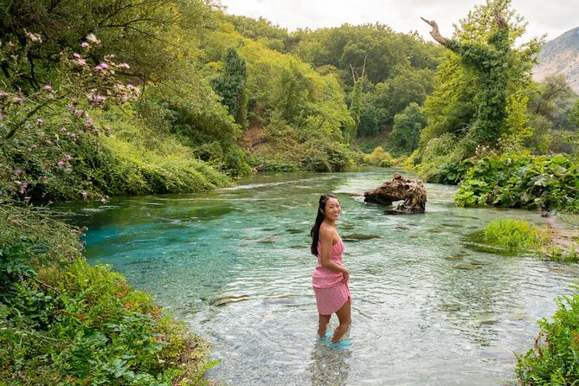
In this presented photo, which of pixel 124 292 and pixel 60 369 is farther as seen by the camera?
pixel 124 292

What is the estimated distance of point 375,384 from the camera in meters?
3.77

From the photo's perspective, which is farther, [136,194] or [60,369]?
[136,194]

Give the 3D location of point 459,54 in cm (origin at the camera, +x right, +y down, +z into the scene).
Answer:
(1083, -877, 2942)

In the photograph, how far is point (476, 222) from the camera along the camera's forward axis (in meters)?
12.0

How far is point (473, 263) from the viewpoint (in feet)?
25.7

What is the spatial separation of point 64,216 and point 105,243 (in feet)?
11.1

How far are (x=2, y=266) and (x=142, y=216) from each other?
8976 millimetres

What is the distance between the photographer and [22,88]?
930 cm

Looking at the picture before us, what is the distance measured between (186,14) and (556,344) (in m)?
10.7

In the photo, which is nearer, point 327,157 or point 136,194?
point 136,194

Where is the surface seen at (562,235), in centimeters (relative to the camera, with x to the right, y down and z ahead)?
(578, 91, 979)

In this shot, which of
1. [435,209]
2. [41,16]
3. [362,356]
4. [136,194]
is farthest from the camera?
[136,194]

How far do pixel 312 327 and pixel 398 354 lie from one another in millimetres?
1047

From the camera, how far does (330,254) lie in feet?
15.1

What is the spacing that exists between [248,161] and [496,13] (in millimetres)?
19971

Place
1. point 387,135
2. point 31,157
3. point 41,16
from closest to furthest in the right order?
point 31,157, point 41,16, point 387,135

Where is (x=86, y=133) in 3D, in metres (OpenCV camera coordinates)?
(-2.19, -0.64, 4.98)

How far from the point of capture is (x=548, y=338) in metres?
3.95

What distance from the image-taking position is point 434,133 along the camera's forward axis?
36.2 m

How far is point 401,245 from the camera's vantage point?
372 inches

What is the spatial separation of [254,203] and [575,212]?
32.2ft

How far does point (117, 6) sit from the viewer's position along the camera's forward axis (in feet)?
33.7
